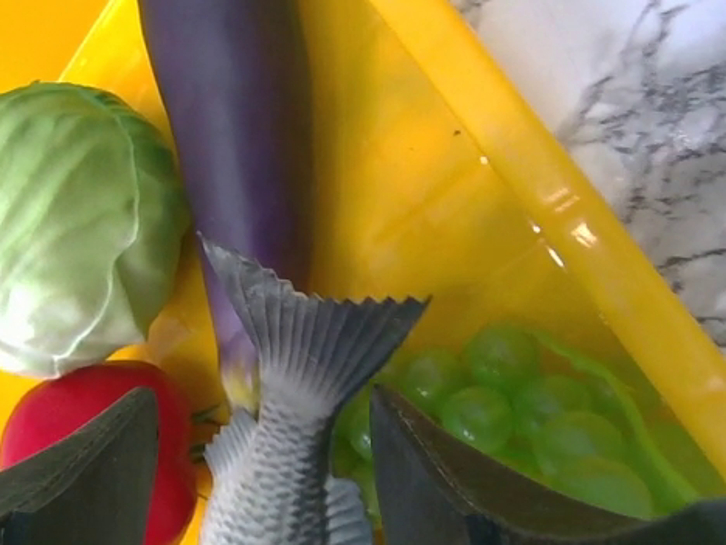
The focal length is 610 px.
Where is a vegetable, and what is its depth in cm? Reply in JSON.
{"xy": [42, 211], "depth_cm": 17.2}
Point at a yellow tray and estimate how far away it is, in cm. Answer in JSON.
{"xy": [453, 199], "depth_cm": 17.9}
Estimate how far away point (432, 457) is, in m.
0.097
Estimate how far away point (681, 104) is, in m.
0.149
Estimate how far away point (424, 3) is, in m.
0.117
